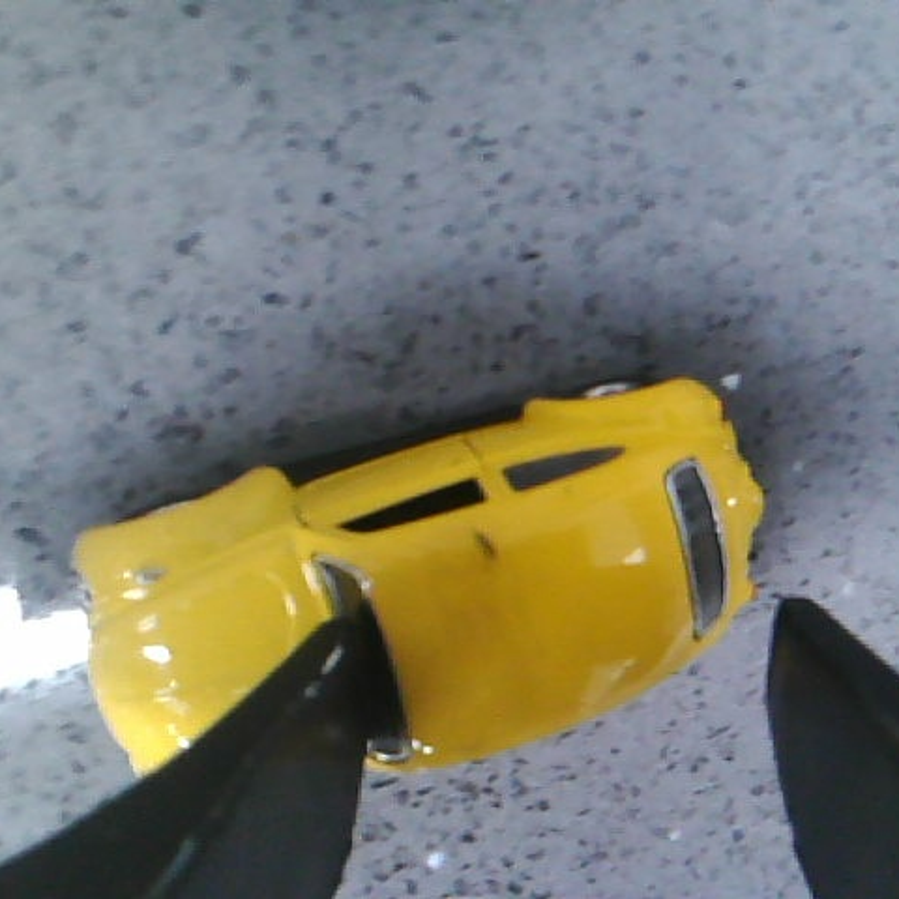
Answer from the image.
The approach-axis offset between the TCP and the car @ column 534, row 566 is 0.2 inches.
